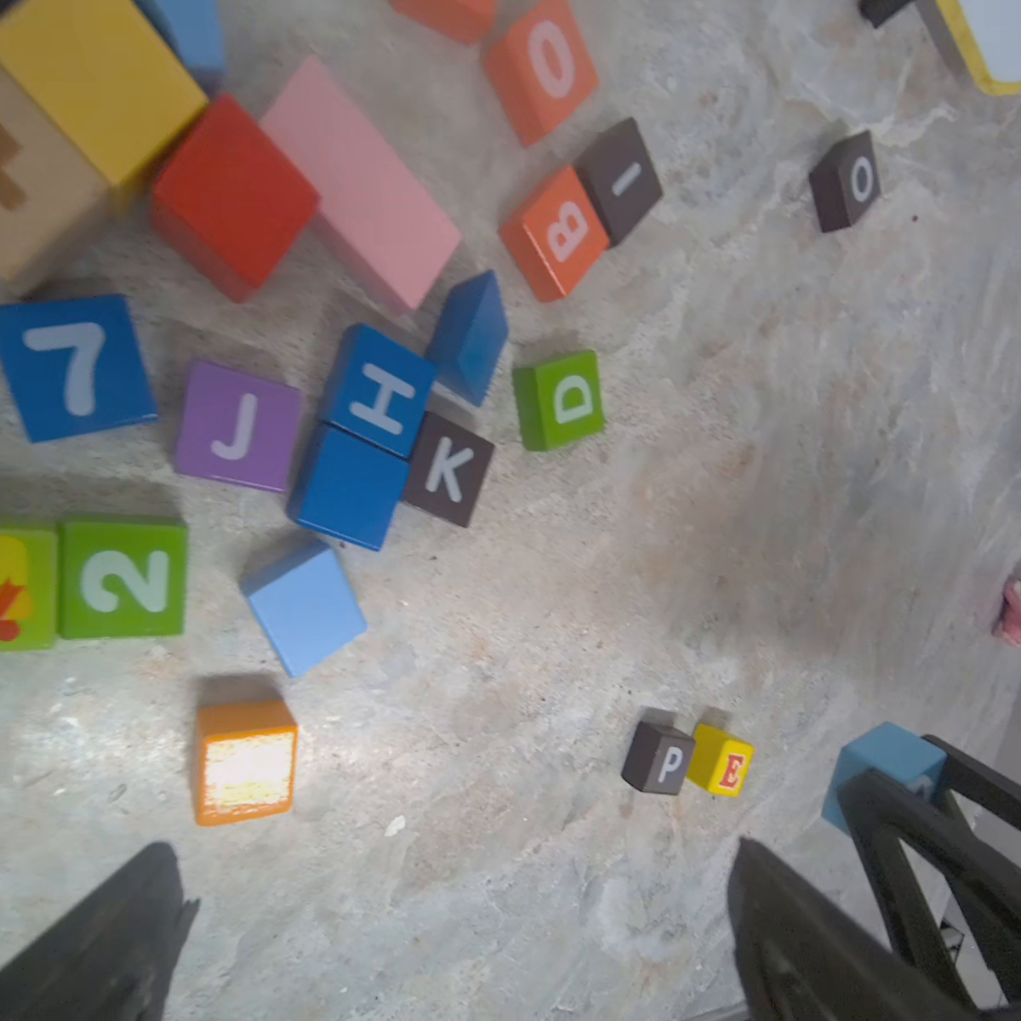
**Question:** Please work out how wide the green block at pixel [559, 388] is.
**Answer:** That'd be about 33mm.

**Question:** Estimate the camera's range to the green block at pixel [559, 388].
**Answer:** The depth is 209mm.

